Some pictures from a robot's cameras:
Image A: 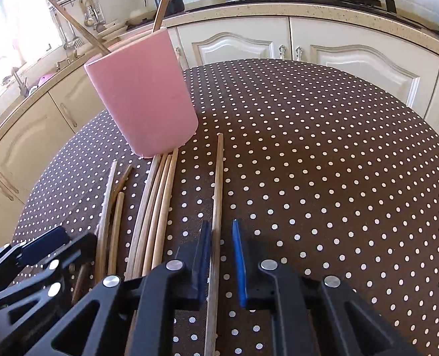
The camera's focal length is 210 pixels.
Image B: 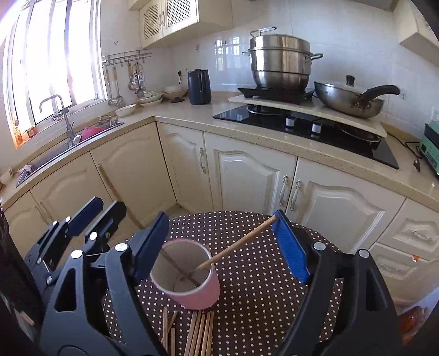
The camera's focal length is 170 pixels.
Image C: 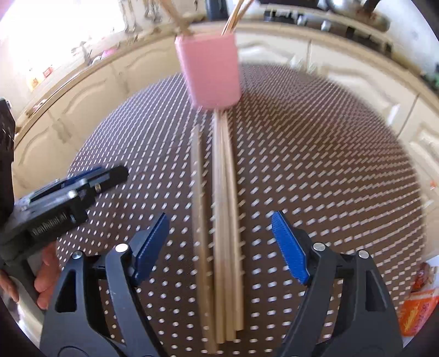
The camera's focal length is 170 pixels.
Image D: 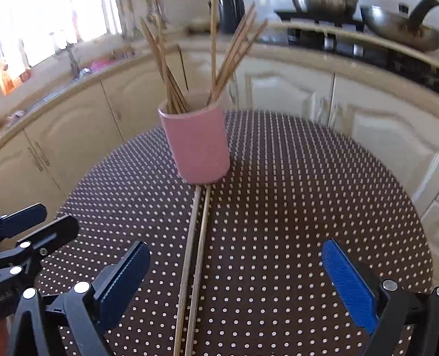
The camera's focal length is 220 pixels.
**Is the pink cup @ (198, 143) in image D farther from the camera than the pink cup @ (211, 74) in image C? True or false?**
true

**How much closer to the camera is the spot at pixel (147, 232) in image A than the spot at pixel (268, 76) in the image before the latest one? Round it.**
16cm

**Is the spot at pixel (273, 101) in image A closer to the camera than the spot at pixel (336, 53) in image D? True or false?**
true

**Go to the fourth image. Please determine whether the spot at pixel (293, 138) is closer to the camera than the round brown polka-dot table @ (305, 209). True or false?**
false

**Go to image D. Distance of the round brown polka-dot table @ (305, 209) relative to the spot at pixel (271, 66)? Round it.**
56cm

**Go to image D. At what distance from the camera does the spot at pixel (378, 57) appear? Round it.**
50cm

